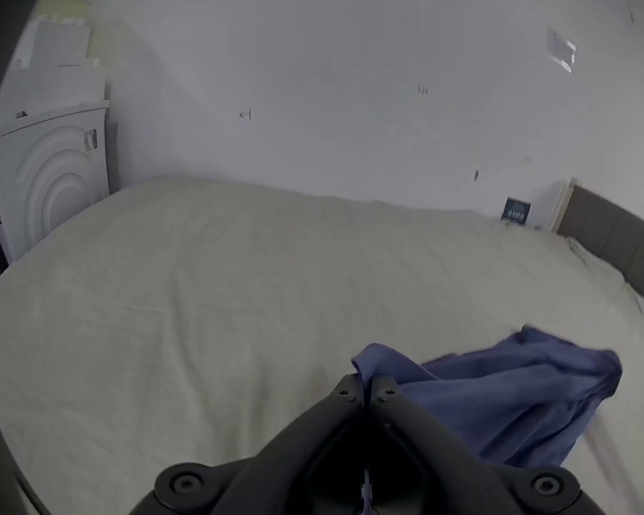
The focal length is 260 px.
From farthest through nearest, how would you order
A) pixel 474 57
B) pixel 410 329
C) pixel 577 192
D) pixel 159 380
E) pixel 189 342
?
pixel 577 192 → pixel 474 57 → pixel 410 329 → pixel 189 342 → pixel 159 380

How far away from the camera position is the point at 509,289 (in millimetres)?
498

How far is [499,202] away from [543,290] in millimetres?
684

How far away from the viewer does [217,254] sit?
0.490m

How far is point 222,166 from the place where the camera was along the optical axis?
95.2 cm

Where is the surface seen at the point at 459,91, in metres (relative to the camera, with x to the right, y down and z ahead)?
(0.507, -0.663, 0.796)

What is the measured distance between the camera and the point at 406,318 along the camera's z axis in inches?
15.51

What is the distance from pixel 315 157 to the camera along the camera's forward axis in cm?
94.5

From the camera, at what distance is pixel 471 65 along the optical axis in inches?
28.91

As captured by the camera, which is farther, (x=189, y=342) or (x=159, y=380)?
(x=189, y=342)

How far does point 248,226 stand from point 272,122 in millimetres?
491

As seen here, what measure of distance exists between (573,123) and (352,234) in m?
1.331

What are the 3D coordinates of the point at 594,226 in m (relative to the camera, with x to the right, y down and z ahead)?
(1.208, -0.150, 0.733)

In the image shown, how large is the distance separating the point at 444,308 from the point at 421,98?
81.4cm

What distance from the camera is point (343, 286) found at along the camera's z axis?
1.475 ft

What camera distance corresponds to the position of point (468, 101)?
0.812 m

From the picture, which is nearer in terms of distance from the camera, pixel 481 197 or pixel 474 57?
pixel 474 57

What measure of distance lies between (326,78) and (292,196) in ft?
1.461

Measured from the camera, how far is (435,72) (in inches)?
30.13

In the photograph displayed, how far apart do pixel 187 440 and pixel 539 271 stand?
0.875 metres

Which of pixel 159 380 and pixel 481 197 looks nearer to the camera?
pixel 159 380

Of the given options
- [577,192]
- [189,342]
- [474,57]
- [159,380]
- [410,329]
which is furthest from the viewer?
[577,192]

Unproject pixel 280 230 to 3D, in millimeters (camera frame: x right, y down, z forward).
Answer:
(-98, -62, 617)
